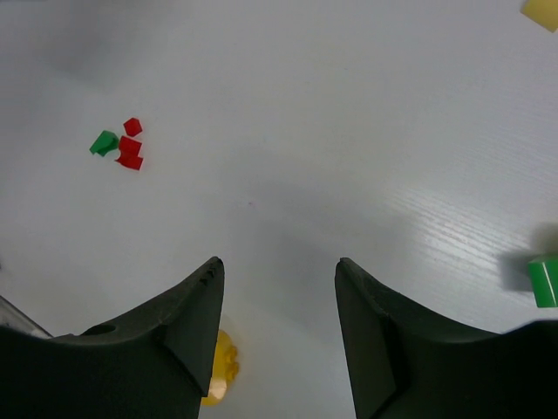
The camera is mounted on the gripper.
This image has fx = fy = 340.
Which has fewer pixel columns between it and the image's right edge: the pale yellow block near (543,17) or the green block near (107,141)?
The pale yellow block.
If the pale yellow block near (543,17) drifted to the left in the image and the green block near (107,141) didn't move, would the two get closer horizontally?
Yes.
